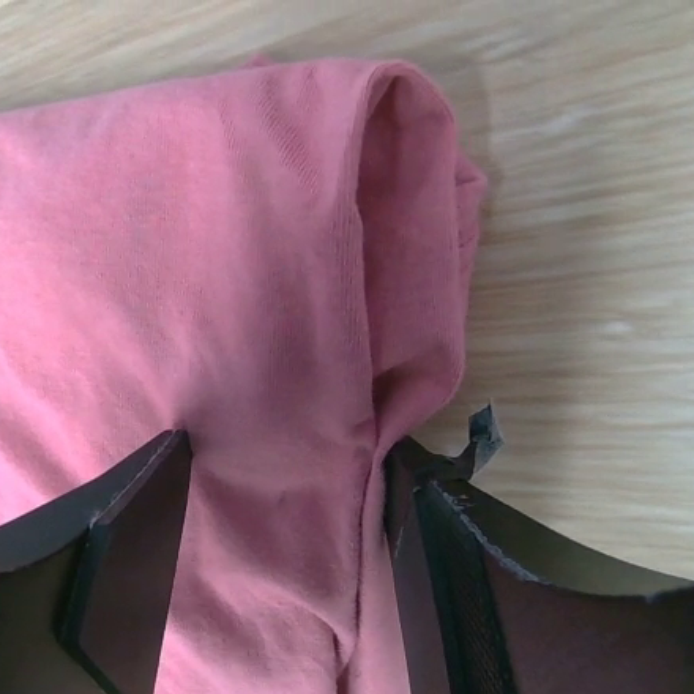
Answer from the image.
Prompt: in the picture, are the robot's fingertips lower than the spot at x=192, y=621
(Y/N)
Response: N

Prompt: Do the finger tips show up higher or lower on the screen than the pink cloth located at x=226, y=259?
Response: lower

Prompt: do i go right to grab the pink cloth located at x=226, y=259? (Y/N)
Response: N

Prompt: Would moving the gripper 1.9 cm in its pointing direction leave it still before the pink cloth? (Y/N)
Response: Y

